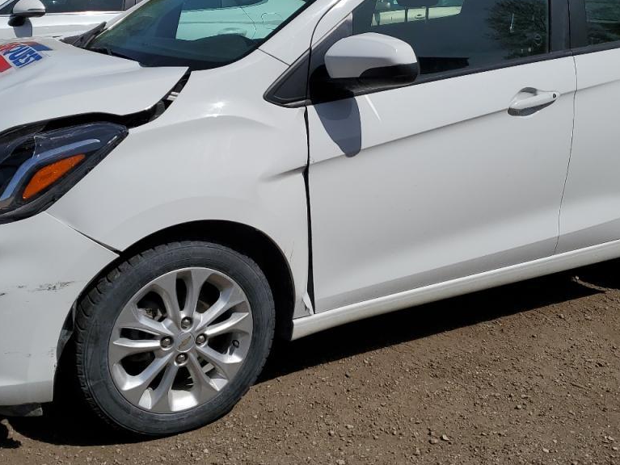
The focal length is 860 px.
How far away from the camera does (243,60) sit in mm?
3055

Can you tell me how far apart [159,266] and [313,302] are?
68cm

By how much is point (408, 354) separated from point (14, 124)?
77.2 inches

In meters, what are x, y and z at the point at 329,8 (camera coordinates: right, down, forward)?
(0.07, -0.84, 3.17)

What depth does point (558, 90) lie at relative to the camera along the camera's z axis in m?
3.65

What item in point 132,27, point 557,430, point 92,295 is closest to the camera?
point 92,295

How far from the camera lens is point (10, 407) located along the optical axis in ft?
9.14

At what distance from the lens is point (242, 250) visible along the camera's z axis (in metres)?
3.06

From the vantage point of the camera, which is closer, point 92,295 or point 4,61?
point 92,295

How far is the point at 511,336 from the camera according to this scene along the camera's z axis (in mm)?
4067

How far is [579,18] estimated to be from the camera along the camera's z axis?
3771 mm

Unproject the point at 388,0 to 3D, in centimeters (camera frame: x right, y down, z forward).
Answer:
(31, -91, 331)

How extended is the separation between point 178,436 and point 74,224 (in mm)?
908

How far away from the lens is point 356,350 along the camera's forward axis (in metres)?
3.87

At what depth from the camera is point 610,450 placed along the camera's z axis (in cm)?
312

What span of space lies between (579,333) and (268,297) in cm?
178

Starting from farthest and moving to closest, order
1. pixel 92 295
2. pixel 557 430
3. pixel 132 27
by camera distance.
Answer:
pixel 132 27 > pixel 557 430 > pixel 92 295

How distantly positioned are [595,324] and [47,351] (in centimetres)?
269

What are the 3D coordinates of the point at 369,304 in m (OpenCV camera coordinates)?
(0.24, 0.28, 3.38)

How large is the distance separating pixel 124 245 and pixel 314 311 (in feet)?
2.78

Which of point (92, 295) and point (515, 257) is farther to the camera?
point (515, 257)

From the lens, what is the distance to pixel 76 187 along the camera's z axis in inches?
105
